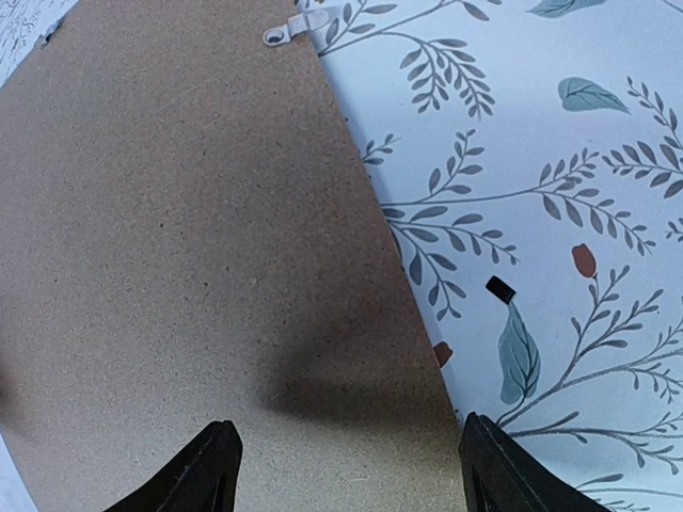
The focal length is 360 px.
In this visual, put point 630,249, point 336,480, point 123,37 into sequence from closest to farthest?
1. point 630,249
2. point 336,480
3. point 123,37

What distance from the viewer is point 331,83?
0.104 m

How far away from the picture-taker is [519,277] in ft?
0.298

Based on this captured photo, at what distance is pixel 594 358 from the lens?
84mm

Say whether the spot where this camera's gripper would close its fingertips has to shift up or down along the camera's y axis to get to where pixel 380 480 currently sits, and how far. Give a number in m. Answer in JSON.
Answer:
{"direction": "down", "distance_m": 0.018}

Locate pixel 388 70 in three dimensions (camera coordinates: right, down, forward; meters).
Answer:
(0.014, -0.055, 0.100)

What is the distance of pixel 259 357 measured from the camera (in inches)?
4.18

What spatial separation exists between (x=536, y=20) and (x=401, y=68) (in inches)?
1.86

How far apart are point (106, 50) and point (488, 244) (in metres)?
0.177

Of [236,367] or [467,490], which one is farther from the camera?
[236,367]

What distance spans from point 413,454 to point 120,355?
4.48 inches

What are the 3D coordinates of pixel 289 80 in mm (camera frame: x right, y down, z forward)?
(-17, -55, 106)

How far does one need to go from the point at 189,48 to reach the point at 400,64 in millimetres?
81

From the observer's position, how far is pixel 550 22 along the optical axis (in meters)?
0.084

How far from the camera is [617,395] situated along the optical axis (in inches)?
3.19

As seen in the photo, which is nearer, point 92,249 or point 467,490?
point 467,490

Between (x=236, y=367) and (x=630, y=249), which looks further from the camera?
(x=236, y=367)

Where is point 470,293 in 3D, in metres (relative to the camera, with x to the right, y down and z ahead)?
(0.034, 0.011, 0.095)

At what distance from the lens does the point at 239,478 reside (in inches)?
4.41

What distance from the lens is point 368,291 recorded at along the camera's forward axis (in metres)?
0.100

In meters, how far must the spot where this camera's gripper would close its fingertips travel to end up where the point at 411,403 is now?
0.021

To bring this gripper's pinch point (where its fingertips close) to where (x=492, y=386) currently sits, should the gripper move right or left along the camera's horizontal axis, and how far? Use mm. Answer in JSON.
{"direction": "right", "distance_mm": 41}

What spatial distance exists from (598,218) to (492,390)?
57 millimetres

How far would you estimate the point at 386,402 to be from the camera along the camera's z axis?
9.8cm

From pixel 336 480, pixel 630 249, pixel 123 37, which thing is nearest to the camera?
pixel 630 249

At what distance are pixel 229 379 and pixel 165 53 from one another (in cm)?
12.5

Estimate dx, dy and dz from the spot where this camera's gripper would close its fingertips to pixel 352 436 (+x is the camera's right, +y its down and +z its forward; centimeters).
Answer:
(0.1, 0.2, 0.6)
